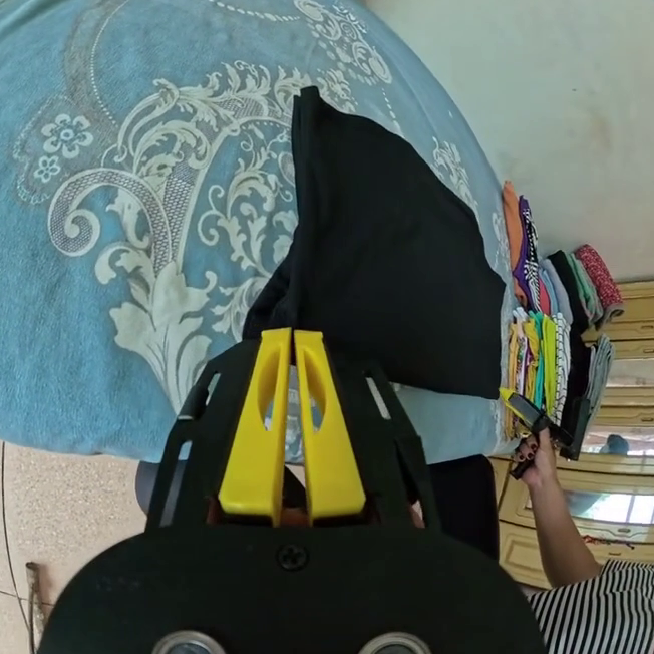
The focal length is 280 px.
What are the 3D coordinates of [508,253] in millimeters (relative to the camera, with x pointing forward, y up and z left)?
(1213, 363, -892)

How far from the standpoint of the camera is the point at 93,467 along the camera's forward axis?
0.645 meters

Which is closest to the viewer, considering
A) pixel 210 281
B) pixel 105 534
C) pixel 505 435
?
pixel 210 281

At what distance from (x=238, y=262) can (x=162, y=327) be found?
0.346ft

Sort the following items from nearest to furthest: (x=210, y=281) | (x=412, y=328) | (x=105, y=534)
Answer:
(x=210, y=281)
(x=412, y=328)
(x=105, y=534)

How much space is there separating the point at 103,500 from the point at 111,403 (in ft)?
3.011

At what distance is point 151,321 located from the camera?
0.212 metres

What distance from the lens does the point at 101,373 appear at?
17.4 cm

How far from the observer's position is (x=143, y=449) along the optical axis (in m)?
0.201

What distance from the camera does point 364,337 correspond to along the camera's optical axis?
409mm

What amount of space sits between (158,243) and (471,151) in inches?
50.66

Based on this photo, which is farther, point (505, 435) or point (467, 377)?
point (505, 435)

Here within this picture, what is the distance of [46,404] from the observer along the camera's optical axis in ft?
0.466

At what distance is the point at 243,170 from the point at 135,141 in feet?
0.413

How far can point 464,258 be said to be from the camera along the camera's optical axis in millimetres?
728

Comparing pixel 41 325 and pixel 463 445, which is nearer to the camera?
pixel 41 325

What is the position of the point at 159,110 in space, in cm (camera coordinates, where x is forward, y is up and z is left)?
(22.0, 24.3, 17.3)

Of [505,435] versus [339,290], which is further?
[505,435]

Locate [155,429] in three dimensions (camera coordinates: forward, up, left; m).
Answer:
(0.200, -0.087, 0.144)

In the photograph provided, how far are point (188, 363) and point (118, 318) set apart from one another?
73 mm

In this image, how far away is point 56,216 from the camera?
155 mm

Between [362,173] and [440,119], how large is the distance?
68.0cm

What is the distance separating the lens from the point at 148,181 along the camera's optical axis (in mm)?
215
